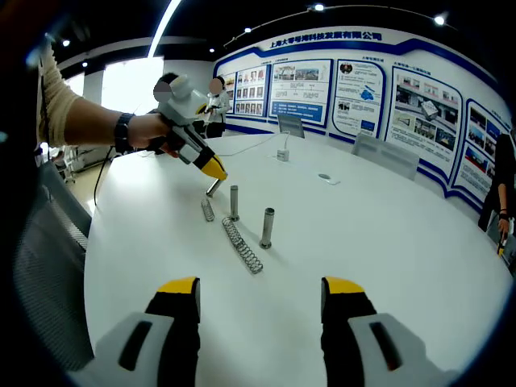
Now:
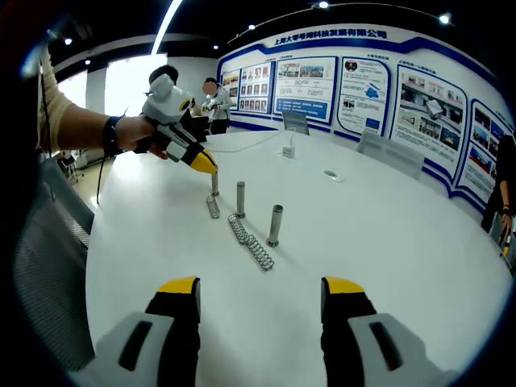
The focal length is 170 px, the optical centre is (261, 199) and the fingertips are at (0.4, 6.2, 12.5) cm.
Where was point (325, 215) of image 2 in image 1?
[318, 217]
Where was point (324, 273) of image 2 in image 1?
[323, 274]
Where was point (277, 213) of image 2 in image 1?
[269, 215]
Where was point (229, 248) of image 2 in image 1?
[223, 250]
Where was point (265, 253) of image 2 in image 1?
[254, 256]
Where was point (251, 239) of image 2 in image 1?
[241, 242]
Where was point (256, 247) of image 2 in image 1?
[245, 250]
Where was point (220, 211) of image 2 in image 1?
[214, 214]
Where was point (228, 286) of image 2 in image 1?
[222, 287]
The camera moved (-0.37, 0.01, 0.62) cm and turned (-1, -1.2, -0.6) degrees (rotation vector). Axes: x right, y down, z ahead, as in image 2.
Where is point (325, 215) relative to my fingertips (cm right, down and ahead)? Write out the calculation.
Same point in image 1: (318, 217)
Lens distortion: small
Corrected for the turn = (318, 217) rotated by (1, 1.2, 0.6) degrees = (322, 215)
Parallax in x = 322 - 325 = -3 px, too small to triangulate
Depth by eye ~ 28.7 cm
Right of the camera ~ 11.4 cm
Down from the camera ~ 2.9 cm
From the fingertips = (right, down, depth) - fingertips = (11.4, 2.9, 28.7) - (0.4, 6.2, 12.5) = (11.0, -3.3, 16.2) cm
Between the fingers? no
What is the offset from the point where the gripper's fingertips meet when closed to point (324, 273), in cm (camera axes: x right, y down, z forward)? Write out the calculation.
Same point in image 1: (323, 274)
Lens distortion: too large to triangulate
Depth by eye ~ 18.0 cm
Right of the camera ~ 7.6 cm
Down from the camera ~ 8.9 cm
From the fingertips = (right, down, depth) - fingertips = (7.6, 8.9, 18.0) - (0.4, 6.2, 12.5) = (7.2, 2.7, 5.5) cm
Between the fingers? no
